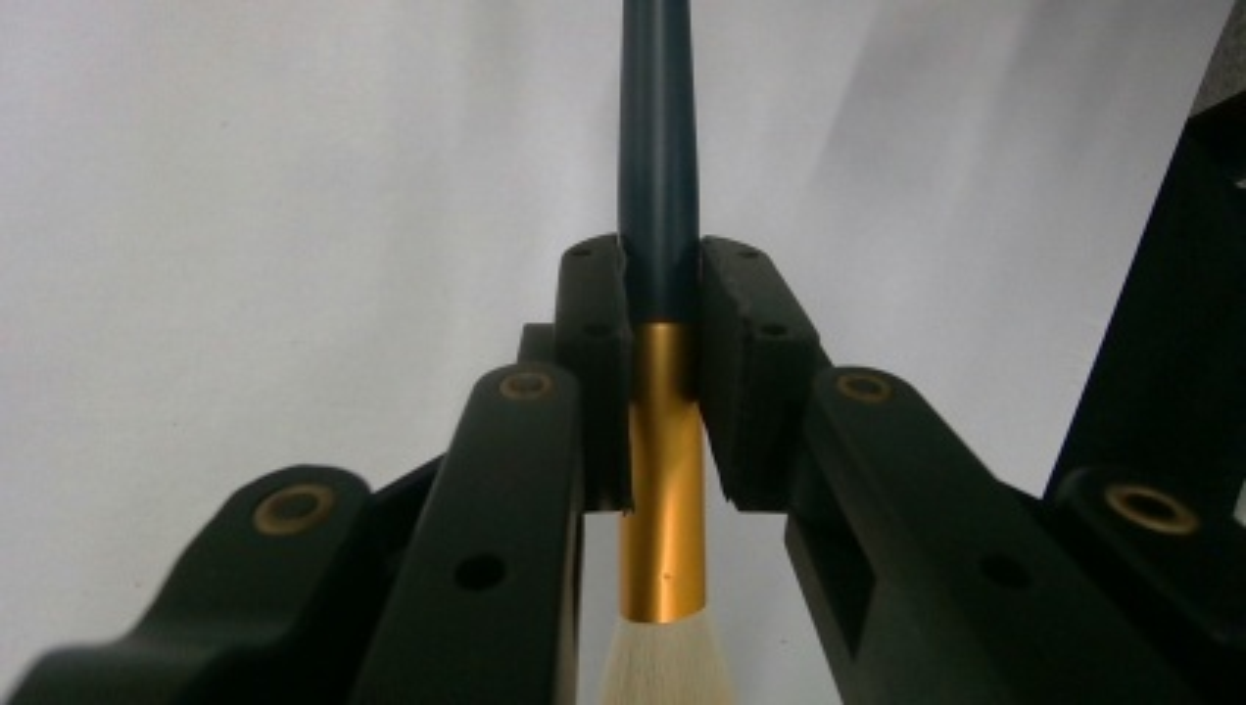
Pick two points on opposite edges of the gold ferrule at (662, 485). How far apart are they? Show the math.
Physical size ≈ 4.8 cm
Opposite edges: (662, 324), (662, 621)
Size in the image = 621 − 324 = 297 px
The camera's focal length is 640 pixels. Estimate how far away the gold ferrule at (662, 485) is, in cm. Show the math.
Depth = focal length × physical size ÷ size in the image = 640 × 4.8 ÷ 297 = 10.3 cm
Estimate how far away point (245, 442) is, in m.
0.152
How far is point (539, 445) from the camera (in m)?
0.068
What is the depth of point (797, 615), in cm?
17.5
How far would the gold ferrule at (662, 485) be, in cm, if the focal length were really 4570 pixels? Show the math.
Depth = focal length × physical size ÷ size in the image = 4570 × 4.8 ÷ 297 = 73.9 cm
